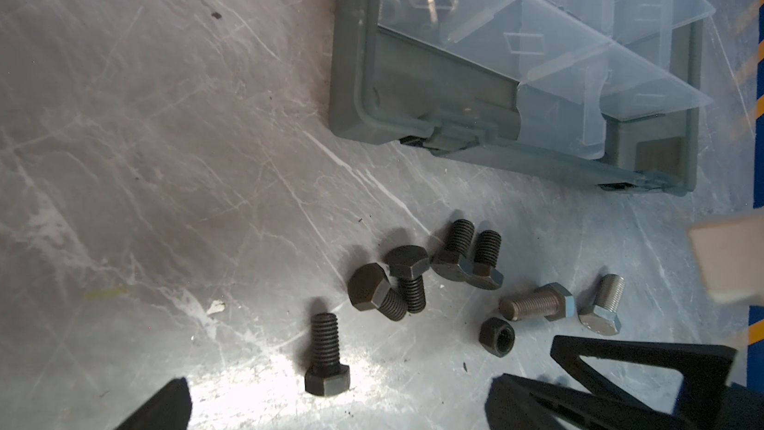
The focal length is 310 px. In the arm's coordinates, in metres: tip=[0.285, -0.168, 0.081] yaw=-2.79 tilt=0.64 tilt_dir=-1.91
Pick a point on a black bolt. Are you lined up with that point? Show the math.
Black bolt: pixel (328, 377)
Where the gripper would land if lowered straight down: (278, 328)
Gap right in the image ≈ 0.020 m
Gap up in the image ≈ -0.019 m
Image right, in the arm's axes = (cos(yaw), sin(yaw)) = (cos(-2.79), sin(-2.79)) = (-0.939, -0.344)
Image up, in the arm's axes = (-sin(yaw), cos(yaw)) = (0.344, -0.939)
Move = gap right × image right + gap up × image up = 0.020 × (-0.939, -0.344) + (-0.019) × (0.344, -0.939) = (-0.025, 0.011) m
New position = tip + move = (0.285, -0.168) + (-0.025, 0.011) = (0.260, -0.157) m
Length of the move = √((-0.025)² + 0.011²) = 0.027 m
Lined up (within 0.02 m)? 0.027 ≥ 0.02, so no
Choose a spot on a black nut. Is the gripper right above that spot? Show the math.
Black nut: pixel (497, 333)
Where the gripper would land if lowered straight down: (278, 328)
Gap right in the image ≈ 0.144 m
Gap up in the image ≈ -0.020 m
Image right, in the arm's axes = (cos(yaw), sin(yaw)) = (cos(-2.79), sin(-2.79)) = (-0.939, -0.344)
Image up, in the arm's axes = (-sin(yaw), cos(yaw)) = (0.344, -0.939)
Move = gap right × image right + gap up × image up = 0.144 × (-0.939, -0.344) + (-0.020) × (0.344, -0.939) = (-0.142, -0.031) m
New position = tip + move = (0.285, -0.168) + (-0.142, -0.031) = (0.143, -0.199) m
Length of the move = √((-0.142)² + (-0.031)²) = 0.145 m
Lined up (within 0.02 m)? 0.145 ≥ 0.02, so no
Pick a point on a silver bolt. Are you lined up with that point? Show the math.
Silver bolt: pixel (550, 302)
Where the gripper would land if lowered straight down: (278, 328)
Gap right in the image ≈ 0.190 m
Gap up in the image ≈ -0.004 m
Image right, in the arm's axes = (cos(yaw), sin(yaw)) = (cos(-2.79), sin(-2.79)) = (-0.939, -0.344)
Image up, in the arm's axes = (-sin(yaw), cos(yaw)) = (0.344, -0.939)
Move = gap right × image right + gap up × image up = 0.190 × (-0.939, -0.344) + (-0.004) × (0.344, -0.939) = (-0.180, -0.062) m
New position = tip + move = (0.285, -0.168) + (-0.180, -0.062) = (0.105, -0.230) m
Length of the move = √((-0.180)² + (-0.062)²) = 0.190 m
Lined up (within 0.02 m)? 0.190 ≥ 0.02, so no
